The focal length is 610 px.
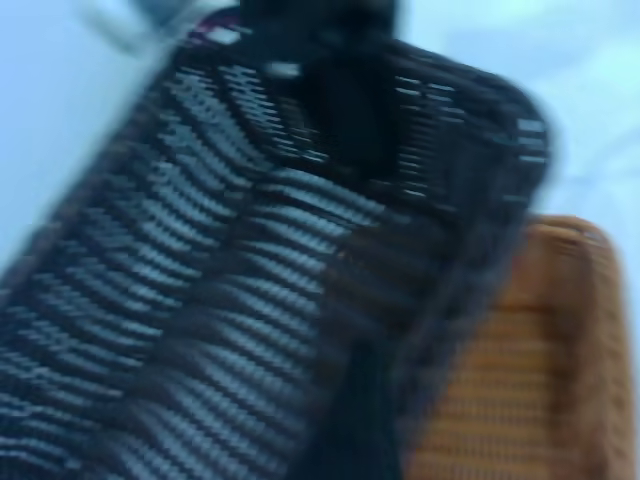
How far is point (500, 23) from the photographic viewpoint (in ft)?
1.634

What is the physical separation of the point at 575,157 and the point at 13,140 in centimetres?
48.5

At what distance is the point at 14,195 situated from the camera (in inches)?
22.08

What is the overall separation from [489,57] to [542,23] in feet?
0.159

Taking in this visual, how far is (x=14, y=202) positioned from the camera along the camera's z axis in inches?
21.99

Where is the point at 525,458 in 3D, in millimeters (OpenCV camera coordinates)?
(117, 125, 364)

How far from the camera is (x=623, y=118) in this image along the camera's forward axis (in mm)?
430

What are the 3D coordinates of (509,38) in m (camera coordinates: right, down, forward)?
(0.145, -0.165, 0.489)

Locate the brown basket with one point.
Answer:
(510, 371)

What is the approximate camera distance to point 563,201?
41.5 cm

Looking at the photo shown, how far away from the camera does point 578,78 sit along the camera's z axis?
1.488ft

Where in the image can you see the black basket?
[249, 301]

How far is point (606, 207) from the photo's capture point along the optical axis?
1.329ft

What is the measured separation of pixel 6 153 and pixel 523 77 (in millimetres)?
456

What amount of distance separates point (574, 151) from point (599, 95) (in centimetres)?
4.9

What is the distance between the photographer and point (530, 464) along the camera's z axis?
1.190 feet
